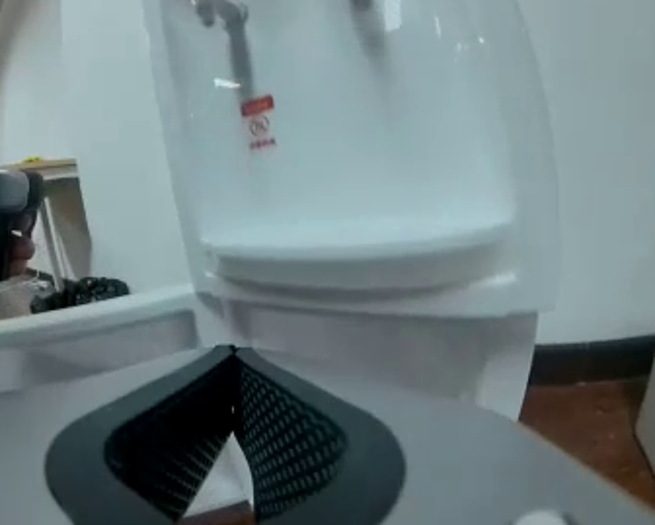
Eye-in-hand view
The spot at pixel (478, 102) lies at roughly 16.8 cm from the camera.
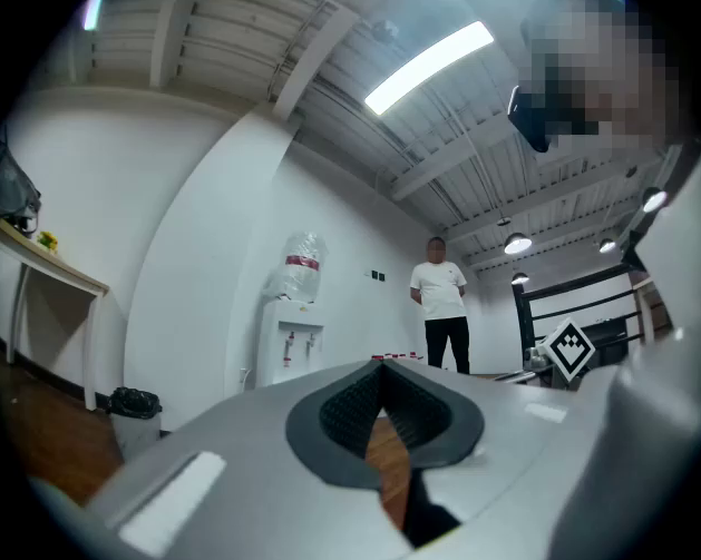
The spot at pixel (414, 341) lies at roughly 195.3 cm from the camera.
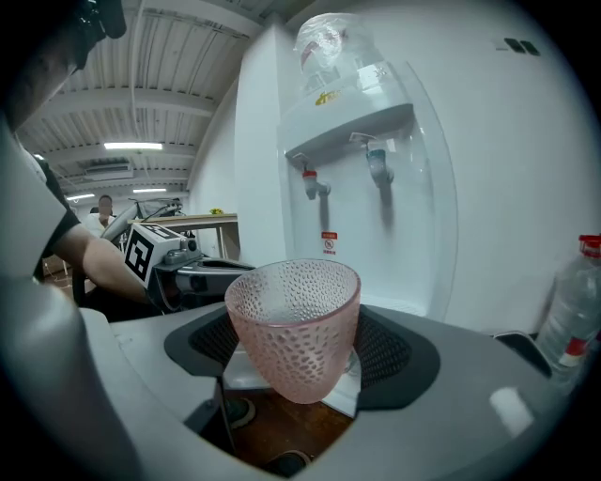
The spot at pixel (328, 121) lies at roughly 20.3 cm from the camera.
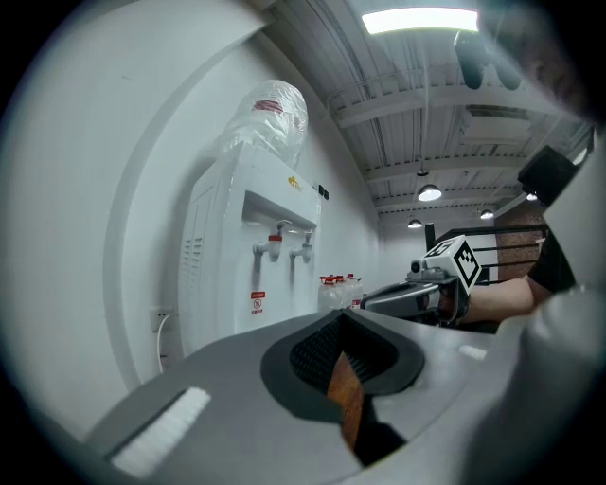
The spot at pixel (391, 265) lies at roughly 434.1 cm from the camera.
